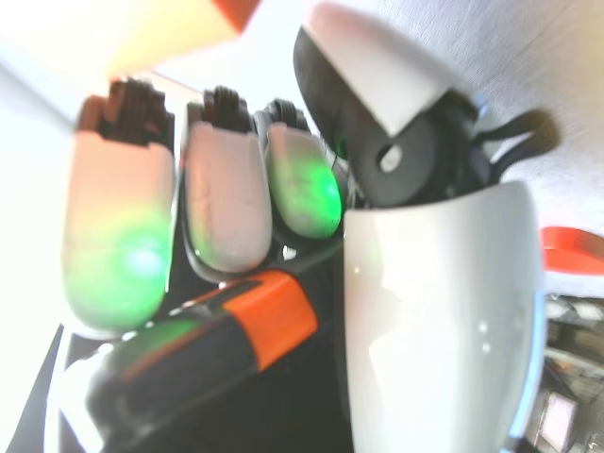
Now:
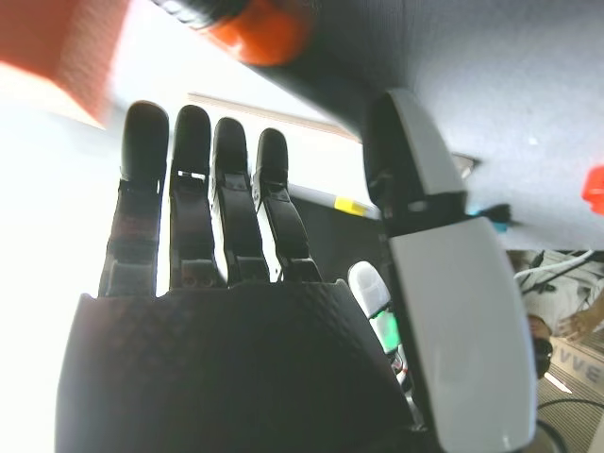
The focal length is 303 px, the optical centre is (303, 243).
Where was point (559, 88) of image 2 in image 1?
[581, 163]
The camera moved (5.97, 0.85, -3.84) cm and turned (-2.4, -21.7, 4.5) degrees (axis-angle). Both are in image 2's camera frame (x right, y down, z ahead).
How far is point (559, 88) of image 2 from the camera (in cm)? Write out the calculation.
Same point in image 1: (581, 163)
Lens distortion: too large to triangulate
Estimated depth ≈ 10.9 cm
